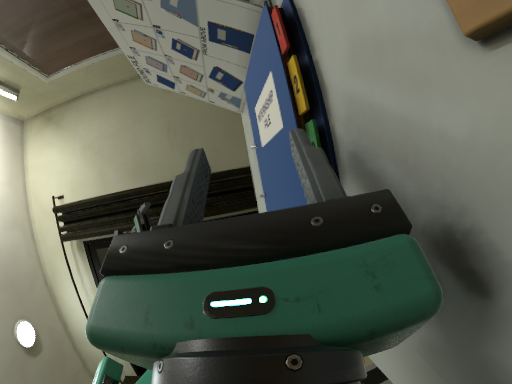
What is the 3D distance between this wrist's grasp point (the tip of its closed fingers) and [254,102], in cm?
19.2

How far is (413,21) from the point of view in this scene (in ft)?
0.215

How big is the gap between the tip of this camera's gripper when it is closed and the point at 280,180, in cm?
11.0

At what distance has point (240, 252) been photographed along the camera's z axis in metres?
0.069

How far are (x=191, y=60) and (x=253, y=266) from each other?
0.443 metres

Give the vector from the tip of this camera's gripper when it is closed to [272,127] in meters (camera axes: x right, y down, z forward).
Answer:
(0.023, -0.042, 0.091)

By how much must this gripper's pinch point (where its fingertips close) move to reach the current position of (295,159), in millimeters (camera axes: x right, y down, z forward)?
(31, 8, -12)

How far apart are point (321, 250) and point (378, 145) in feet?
0.275

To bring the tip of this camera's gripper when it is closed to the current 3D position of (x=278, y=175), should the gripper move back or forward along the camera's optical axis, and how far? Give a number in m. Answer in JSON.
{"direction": "forward", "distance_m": 0.109}

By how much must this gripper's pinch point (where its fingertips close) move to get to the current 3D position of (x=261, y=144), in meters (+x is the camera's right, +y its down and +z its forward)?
(0.013, -0.040, 0.173)

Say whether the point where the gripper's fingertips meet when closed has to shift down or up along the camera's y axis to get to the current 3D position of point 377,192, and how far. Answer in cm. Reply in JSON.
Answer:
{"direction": "down", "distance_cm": 2.9}

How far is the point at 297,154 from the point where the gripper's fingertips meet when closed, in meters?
0.042

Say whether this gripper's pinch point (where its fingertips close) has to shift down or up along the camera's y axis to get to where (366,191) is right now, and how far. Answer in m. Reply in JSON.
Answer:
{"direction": "down", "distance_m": 0.028}

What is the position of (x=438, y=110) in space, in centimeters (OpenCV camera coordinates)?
(7.3, -3.3, 7.1)

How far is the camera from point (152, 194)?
60.20 inches

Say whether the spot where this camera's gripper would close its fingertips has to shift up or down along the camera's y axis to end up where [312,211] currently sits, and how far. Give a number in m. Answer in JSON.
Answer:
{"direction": "down", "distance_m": 0.035}

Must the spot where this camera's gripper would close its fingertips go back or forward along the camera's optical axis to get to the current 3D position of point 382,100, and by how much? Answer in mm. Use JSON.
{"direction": "back", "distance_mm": 58}

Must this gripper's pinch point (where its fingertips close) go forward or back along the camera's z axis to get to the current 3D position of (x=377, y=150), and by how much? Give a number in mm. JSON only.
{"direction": "back", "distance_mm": 42}

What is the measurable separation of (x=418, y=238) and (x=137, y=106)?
1893mm

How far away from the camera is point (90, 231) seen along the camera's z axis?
1.382m
